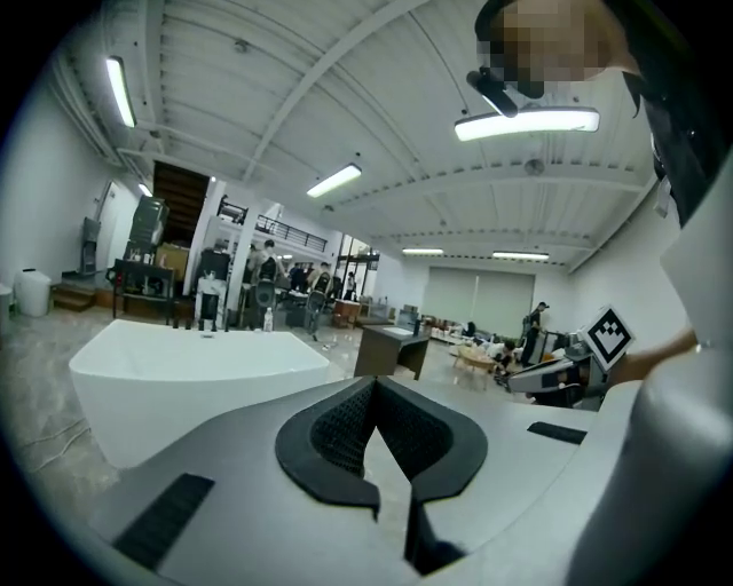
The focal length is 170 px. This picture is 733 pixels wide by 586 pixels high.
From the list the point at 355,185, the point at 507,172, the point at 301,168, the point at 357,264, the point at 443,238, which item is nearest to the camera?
the point at 507,172

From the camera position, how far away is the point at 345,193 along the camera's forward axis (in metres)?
3.052

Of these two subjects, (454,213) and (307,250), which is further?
(307,250)

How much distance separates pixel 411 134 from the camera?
149.3cm

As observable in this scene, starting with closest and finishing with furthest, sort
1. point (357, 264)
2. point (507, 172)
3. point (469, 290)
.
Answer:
1. point (507, 172)
2. point (469, 290)
3. point (357, 264)

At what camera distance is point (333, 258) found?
6277 mm

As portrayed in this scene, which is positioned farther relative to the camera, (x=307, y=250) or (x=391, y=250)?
(x=307, y=250)

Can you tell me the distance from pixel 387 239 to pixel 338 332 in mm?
2995

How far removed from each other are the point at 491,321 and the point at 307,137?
6147 mm

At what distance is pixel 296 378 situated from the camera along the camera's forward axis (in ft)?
3.015

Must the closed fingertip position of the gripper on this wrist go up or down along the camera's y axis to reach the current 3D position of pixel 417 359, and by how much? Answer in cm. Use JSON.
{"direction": "down", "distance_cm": 82.2}

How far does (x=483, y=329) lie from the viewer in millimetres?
4836

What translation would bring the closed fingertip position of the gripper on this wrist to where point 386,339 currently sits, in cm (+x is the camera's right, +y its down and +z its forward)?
(14.3, 39.1, 152.7)

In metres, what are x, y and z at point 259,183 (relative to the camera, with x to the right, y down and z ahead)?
(-2.218, -2.191, 2.772)

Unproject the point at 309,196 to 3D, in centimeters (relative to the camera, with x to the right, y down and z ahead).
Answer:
(-129.3, -206.3, 329.2)

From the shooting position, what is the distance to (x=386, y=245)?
5.229 m

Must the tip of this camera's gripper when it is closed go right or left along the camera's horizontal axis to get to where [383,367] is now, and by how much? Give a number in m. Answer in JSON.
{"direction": "right", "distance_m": 0.111}

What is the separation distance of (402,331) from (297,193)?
346.1cm

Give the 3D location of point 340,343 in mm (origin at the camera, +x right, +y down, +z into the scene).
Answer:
(-612, 1032, 3425)

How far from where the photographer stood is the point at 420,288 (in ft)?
17.981

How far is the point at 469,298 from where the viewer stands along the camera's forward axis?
508.3 cm

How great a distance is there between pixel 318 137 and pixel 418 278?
4.681 metres

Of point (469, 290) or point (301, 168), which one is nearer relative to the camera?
point (301, 168)

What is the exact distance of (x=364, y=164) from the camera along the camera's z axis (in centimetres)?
214.9

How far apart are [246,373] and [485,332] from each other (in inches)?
231.88

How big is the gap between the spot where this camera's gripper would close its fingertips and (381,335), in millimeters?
1607

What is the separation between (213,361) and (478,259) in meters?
6.057
